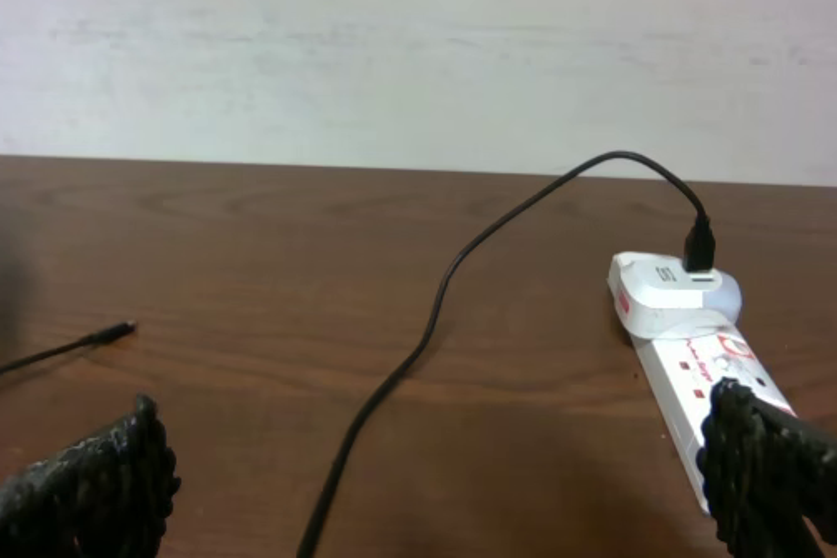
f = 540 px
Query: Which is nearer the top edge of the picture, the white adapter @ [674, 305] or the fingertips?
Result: The white adapter @ [674, 305]
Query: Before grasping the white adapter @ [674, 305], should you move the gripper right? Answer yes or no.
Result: Yes
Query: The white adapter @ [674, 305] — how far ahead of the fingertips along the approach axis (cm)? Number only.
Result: 21.0
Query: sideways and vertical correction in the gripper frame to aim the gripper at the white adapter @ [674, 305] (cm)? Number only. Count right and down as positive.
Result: (14.8, 9.0)
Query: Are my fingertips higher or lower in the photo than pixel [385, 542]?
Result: Higher
